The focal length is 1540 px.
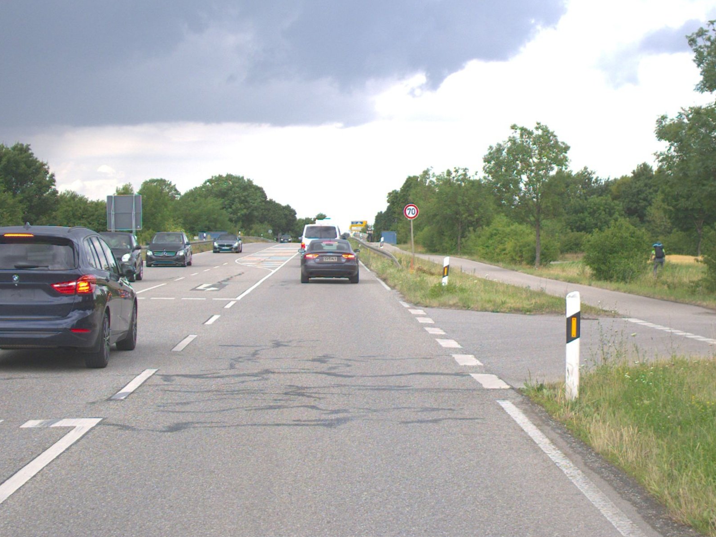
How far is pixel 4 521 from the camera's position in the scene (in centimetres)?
825

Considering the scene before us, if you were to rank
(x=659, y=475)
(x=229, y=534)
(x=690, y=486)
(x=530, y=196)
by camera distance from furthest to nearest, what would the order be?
(x=530, y=196)
(x=659, y=475)
(x=690, y=486)
(x=229, y=534)

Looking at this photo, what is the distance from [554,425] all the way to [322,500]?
4152 mm

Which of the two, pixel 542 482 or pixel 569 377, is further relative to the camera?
pixel 569 377

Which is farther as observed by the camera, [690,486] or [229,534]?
[690,486]

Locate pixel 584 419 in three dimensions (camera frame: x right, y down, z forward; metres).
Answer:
(1.86, 1.23, 12.64)

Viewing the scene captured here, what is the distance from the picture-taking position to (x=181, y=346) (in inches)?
825

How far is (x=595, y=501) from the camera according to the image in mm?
8977

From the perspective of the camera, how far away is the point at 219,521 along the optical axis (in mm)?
8374

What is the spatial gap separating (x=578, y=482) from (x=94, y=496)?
9.89 ft

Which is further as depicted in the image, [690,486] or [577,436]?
[577,436]

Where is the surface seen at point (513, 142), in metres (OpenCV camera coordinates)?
(6.95, -5.60, 68.82)

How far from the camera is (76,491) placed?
9.37 meters

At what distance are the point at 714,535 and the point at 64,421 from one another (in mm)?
6548

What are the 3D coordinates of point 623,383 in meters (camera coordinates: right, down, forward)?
(2.48, 1.06, 14.34)

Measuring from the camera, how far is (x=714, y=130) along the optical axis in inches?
1302

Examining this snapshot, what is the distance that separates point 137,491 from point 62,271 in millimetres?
7884

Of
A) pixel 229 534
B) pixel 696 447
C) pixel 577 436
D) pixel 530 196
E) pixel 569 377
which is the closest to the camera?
pixel 229 534

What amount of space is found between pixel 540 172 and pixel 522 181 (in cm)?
158

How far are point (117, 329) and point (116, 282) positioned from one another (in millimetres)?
578

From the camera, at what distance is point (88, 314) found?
55.4ft

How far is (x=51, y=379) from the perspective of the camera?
16328mm

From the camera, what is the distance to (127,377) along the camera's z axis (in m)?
16.5
